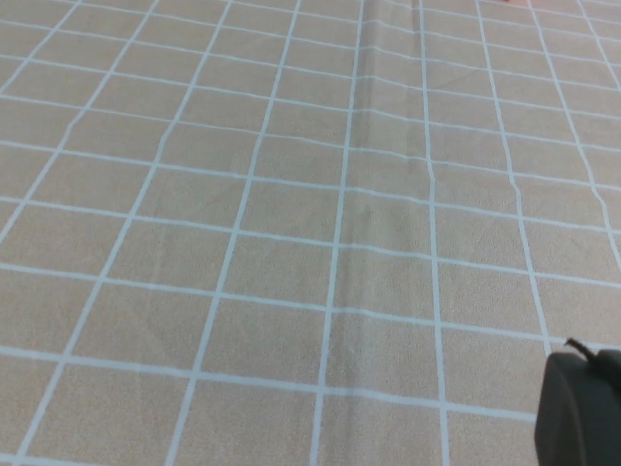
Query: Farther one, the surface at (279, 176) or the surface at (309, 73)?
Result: The surface at (309, 73), by depth.
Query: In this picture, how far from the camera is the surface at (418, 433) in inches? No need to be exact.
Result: Approximately 9 in.
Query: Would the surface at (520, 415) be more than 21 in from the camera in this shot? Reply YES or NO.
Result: NO
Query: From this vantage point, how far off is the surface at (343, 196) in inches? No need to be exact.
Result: Close to 13 in.
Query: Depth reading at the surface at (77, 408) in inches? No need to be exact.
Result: The surface at (77, 408) sits about 9 in away.
